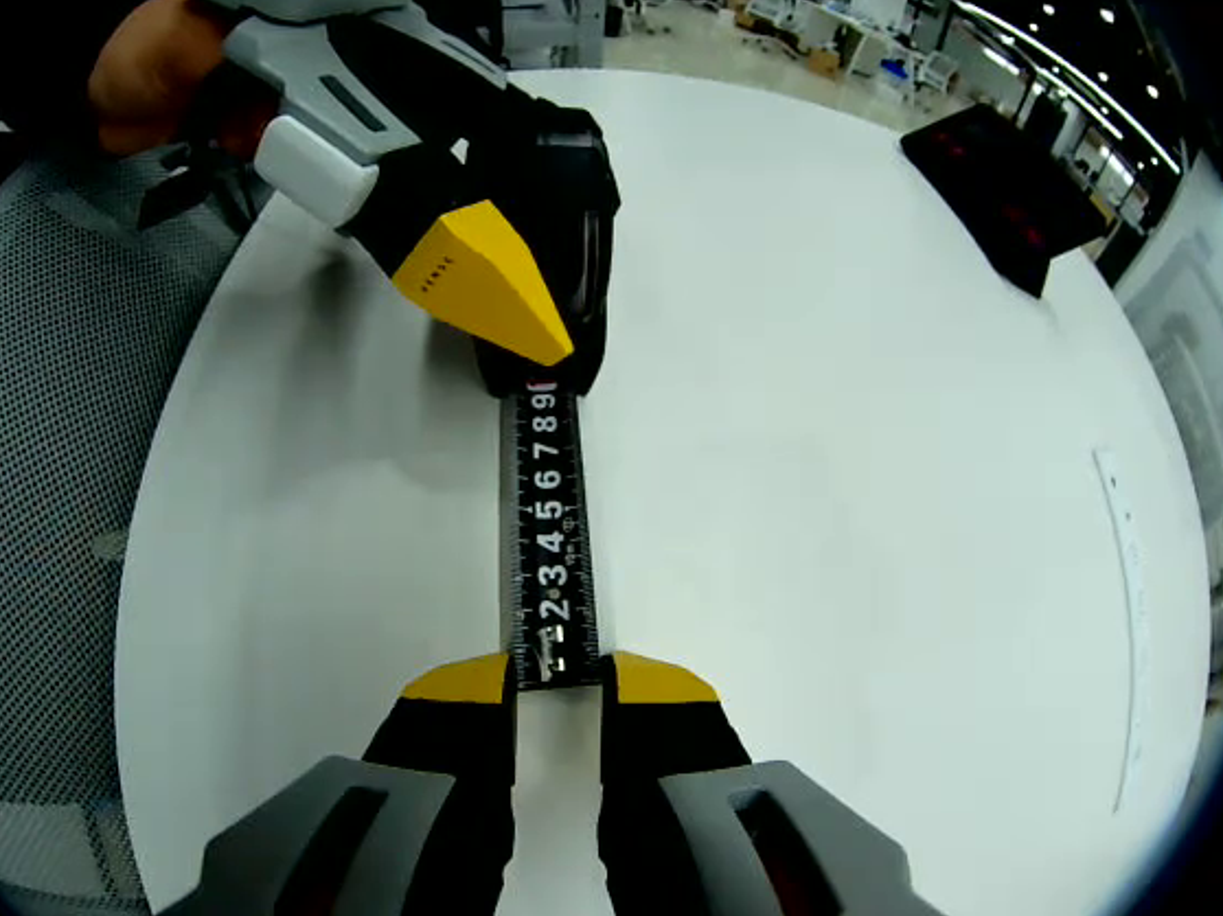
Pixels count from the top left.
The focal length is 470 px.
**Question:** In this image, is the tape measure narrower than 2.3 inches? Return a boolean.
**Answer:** true

